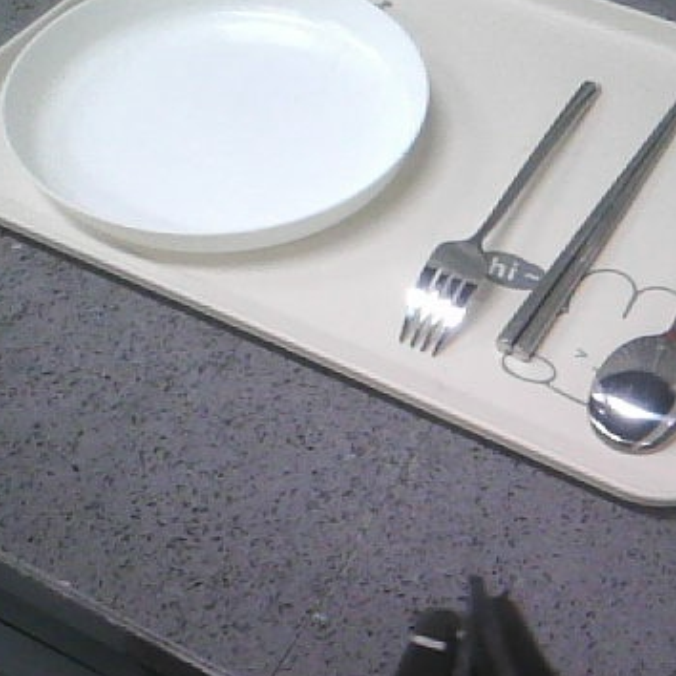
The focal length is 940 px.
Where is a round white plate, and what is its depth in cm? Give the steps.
Position in the image: (205, 117)
Edge pixels: (4, 118), (422, 118)
Span in the image = 422 - 4 = 418 px
Physical span: about 17.8 cm
Depth = focal length * physical span / span in the image = 940 * 17.8 / 418 = 40.0 cm
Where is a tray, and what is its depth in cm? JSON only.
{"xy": [319, 295], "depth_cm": 37.6}
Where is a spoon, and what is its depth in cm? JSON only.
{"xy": [642, 390], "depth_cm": 34.3}
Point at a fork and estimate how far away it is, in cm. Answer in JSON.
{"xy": [451, 275], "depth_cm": 36.8}
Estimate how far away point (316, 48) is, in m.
0.46
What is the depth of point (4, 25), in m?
0.46
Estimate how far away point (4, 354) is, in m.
0.35
